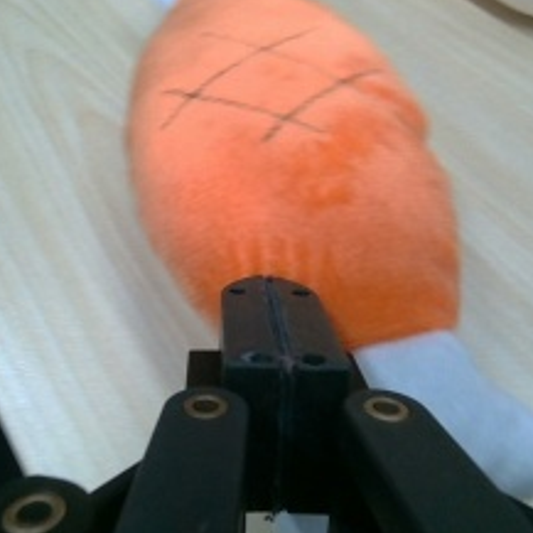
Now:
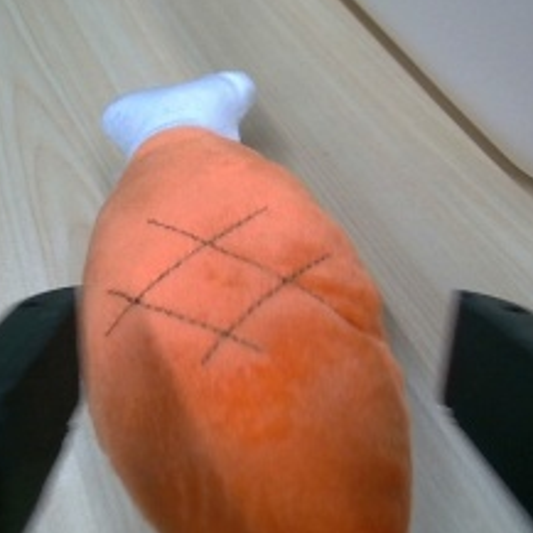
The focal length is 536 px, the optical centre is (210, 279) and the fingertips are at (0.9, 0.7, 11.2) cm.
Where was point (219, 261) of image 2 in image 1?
[276, 62]
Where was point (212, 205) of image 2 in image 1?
[265, 21]
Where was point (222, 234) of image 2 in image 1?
[277, 43]
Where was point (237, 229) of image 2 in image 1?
[291, 40]
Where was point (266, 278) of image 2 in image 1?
[323, 78]
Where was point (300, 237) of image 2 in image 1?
[353, 50]
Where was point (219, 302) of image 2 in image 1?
[279, 93]
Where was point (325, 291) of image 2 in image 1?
[380, 95]
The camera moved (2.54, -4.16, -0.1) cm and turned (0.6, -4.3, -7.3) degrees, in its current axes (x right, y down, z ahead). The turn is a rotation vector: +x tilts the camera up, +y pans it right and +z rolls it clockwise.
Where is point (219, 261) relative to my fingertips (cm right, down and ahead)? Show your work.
In image 1: (276, 62)
Lens distortion: small
Without the rotation = (276, 62) rotated by (-0.6, 4.3, 7.3) degrees = (344, 78)
Parallax in y = 78 − 261 = -183 px
Pixels from centre = 78 − 279 = -201 px
Depth = (focal length × move down − pixels from centre × move ahead) ÷ parallax = (536 × (-4.16) − (-201) × (-0.1)) ÷ (-183) = (-2229.76 − 20.1) ÷ (-183) = -2249.86 ÷ (-183) = 12.3 cm
Right of the camera = (x − centre x) × depth ÷ focal length = (219 − 210) × 12.3 ÷ 536 = 0.2 cm
Down from the camera = (y − centre y) × depth ÷ focal length = (261 − 279) × 12.3 ÷ 536 = -0.4 cm
From the fingertips = (right, down, depth) − fingertips = (0.2, -0.4, 12.3) − (0.9, 0.7, 11.2) = (-0.7, -1.1, 1.1) cm
Between the fingers? maybe
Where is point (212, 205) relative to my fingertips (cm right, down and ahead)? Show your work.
In image 1: (265, 21)
Lens distortion: small
Without the rotation = (265, 21) rotated by (-0.6, 4.3, 7.3) degrees = (338, 36)
Parallax in y = 36 − 205 = -169 px
Pixels from centre = 36 − 279 = -243 px
Depth = (focal length × move down − pixels from centre × move ahead) ÷ parallax = (536 × (-4.16) − (-243) × (-0.1)) ÷ (-169) = (-2229.76 − 24.3) ÷ (-169) = -2254.06 ÷ (-169) = 13.3 cm
Right of the camera = (x − centre x) × depth ÷ focal length = (212 − 210) × 13.3 ÷ 536 = 0.0 cm
Down from the camera = (y − centre y) × depth ÷ focal length = (205 − 279) × 13.3 ÷ 536 = -1.8 cm
From the fingertips = (right, down, depth) − fingertips = (0.0, -1.8, 13.3) − (0.9, 0.7, 11.2) = (-0.9, -2.5, 2.1) cm
Between the fingers? no
